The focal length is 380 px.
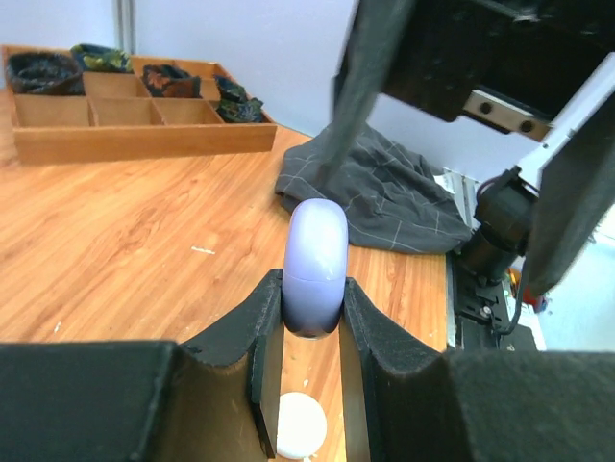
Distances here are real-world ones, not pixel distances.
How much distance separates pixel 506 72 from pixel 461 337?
345 mm

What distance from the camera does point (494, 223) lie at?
1.493ft

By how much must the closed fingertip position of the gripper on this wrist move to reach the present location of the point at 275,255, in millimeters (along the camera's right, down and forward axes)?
(-45, 7, 304)

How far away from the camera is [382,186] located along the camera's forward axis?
55.8cm

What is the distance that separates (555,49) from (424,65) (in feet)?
0.166

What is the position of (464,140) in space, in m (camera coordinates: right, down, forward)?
(0.298, -0.185, 0.736)

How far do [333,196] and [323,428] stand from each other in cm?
29.0

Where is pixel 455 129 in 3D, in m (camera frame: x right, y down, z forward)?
(0.278, -0.204, 0.729)

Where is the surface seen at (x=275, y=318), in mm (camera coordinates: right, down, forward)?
(-11, 24, 107)

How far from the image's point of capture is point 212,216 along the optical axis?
1.562ft

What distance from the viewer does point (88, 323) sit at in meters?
0.324

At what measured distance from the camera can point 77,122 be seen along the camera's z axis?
51.8cm

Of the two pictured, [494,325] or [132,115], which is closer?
[494,325]

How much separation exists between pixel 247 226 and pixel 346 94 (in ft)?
1.211

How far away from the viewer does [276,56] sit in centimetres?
73.4

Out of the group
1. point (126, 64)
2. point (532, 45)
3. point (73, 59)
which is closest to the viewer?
point (532, 45)

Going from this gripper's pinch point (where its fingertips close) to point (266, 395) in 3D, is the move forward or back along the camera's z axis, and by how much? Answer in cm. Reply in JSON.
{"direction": "back", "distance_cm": 5.8}

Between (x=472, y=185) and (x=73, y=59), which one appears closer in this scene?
(x=73, y=59)

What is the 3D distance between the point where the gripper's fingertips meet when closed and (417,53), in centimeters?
10.6

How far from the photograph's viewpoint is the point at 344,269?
4.76 inches

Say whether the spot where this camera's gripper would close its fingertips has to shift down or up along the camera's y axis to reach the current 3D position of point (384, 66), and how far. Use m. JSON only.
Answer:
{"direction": "up", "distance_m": 0.075}

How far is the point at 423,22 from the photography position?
15.0 centimetres

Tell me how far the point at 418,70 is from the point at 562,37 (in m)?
0.054

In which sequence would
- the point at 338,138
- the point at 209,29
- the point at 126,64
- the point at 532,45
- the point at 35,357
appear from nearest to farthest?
the point at 35,357 < the point at 338,138 < the point at 532,45 < the point at 126,64 < the point at 209,29

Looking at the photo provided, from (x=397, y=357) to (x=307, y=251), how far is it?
0.169 feet

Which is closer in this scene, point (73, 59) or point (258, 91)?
point (73, 59)

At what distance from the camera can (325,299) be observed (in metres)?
0.112
